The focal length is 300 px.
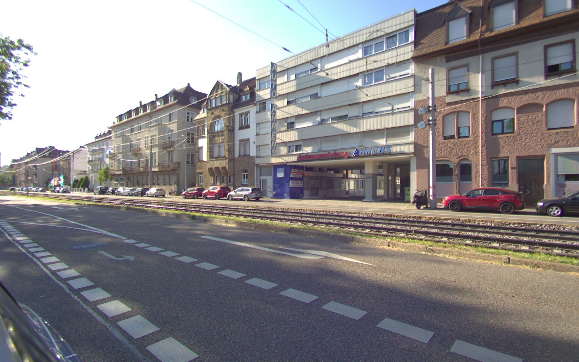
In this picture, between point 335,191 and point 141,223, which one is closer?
point 141,223

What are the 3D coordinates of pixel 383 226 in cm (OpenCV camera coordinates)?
(379, 171, 1152)

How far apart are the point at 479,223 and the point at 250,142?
30.4 meters

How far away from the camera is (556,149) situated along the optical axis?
19.2 m

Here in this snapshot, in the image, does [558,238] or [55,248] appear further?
[558,238]

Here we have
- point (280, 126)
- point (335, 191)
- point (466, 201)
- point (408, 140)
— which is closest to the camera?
point (466, 201)

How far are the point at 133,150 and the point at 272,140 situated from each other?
135 feet

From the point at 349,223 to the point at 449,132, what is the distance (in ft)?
52.4

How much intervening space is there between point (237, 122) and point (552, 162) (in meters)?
32.6

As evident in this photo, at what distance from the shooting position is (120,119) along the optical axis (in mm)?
71543

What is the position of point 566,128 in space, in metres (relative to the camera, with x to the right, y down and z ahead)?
(17.70, -3.15, 18.92)

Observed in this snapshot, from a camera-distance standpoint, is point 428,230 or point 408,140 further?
point 408,140

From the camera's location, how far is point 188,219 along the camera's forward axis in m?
12.0

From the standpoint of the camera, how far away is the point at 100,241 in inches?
307

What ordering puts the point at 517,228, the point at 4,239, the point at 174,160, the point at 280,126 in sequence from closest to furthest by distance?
1. the point at 4,239
2. the point at 517,228
3. the point at 280,126
4. the point at 174,160

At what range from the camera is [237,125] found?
40.8 metres

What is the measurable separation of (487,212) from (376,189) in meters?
12.4

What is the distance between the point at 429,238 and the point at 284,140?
26.6 m

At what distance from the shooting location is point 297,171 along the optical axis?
35.4m

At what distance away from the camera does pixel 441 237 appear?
9257 millimetres

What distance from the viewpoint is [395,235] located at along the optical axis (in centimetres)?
982

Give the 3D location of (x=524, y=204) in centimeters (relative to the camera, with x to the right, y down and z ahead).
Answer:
(1352, 132, 1698)

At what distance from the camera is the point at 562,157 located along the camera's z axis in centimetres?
1899
